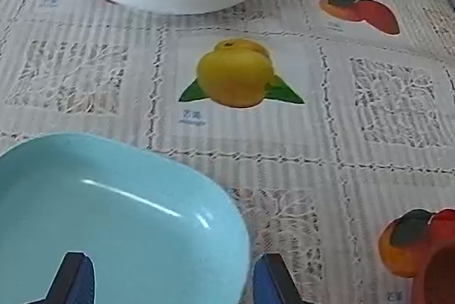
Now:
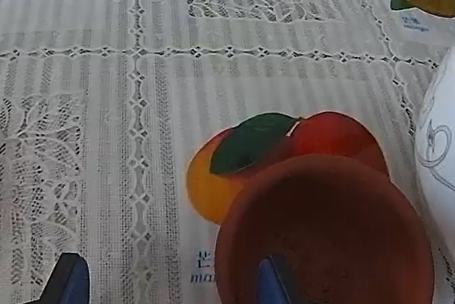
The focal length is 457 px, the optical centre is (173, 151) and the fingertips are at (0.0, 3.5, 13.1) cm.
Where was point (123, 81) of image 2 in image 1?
[335, 184]
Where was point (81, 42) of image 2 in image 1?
[303, 154]
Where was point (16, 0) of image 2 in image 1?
[249, 114]
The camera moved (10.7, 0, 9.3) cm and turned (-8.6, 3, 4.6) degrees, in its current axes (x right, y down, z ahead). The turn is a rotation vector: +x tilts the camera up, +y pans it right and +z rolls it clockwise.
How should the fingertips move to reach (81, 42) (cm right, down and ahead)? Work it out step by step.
Same point in image 1: (303, 154)
Lens distortion: small
Without the rotation = (303, 154) rotated by (8.6, -3, -4.6) degrees = (276, 76)
Parallax in x = 276 - 81 = 195 px
Pixels from centre = 276 - 173 = 103 px
Depth = (focal length × move right - pixels from centre × move ahead) / parallax = (457 × 10.7 - 103 × 9.3) / 195 = (4889.9 - 957.9) / 195 = 3932 / 195 = 20.2 cm
Right of the camera ≈ -4.2 cm
Down from the camera ≈ -5.0 cm
From the fingertips = (right, down, depth) - fingertips = (-4.2, -5.0, 20.2) - (0.0, 3.5, 13.1) = (-4.2, -8.5, 7.1) cm
If I closed now, would that point be between the fingertips? no
